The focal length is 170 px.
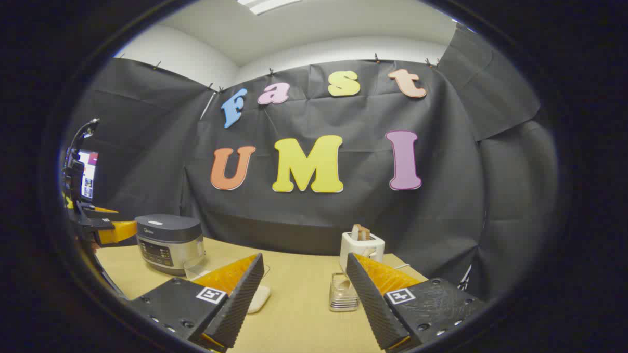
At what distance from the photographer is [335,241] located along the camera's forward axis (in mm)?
745

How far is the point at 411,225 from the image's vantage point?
2.243 feet

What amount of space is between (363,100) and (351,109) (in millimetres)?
105

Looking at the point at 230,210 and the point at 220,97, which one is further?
the point at 220,97

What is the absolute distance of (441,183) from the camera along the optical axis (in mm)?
659

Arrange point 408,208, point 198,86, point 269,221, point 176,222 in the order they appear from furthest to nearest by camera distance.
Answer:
point 198,86
point 269,221
point 408,208
point 176,222

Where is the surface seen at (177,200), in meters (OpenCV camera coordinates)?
(-1.002, 0.170, 0.958)

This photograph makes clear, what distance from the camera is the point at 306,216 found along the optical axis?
78.9cm

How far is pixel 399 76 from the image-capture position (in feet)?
2.82

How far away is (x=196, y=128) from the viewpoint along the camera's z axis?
3.802ft

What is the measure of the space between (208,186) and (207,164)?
0.19m

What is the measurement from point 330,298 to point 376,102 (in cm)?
101.3

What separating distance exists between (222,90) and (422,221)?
78.12 inches

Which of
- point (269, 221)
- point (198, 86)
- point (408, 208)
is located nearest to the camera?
point (408, 208)

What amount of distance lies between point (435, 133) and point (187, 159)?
5.420ft

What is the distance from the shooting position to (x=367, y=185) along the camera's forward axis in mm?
738

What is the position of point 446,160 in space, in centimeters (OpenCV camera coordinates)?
(65.9, -10.9, 66.3)

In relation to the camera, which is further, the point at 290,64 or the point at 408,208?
the point at 290,64

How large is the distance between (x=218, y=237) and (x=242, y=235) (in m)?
0.21

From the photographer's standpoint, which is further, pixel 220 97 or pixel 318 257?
pixel 220 97

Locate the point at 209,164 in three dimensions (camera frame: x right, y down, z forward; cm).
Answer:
(-71.9, -11.8, 103.2)

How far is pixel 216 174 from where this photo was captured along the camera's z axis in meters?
0.99

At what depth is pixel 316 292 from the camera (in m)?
0.39
